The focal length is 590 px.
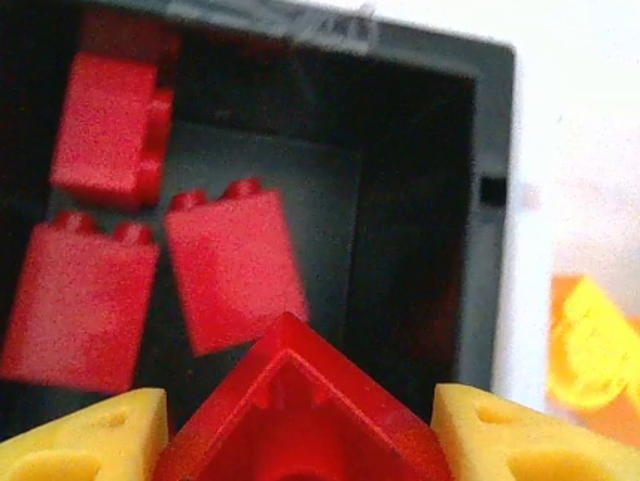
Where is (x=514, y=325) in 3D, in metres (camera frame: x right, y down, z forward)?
(0.041, 0.018, 0.128)

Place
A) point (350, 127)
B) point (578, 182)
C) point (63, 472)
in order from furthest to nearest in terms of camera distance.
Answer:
1. point (578, 182)
2. point (350, 127)
3. point (63, 472)

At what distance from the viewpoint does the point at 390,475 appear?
0.071 metres

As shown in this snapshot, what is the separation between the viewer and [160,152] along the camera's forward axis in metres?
0.147

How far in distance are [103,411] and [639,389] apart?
0.520 feet

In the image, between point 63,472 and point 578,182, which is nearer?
point 63,472

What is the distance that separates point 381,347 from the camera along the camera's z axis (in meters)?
0.165

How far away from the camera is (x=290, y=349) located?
75 millimetres

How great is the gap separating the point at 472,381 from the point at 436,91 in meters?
0.066

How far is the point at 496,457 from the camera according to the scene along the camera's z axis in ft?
0.233

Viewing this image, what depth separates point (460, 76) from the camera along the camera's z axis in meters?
0.130

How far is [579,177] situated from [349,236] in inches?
3.75

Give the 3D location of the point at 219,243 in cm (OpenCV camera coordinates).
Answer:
(-2.7, 0.1, 15.6)

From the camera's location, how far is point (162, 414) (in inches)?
3.33

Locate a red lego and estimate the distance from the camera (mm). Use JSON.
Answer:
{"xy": [293, 478], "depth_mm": 67}

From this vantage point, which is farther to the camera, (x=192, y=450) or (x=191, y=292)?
(x=191, y=292)

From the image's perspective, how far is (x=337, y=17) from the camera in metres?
0.122
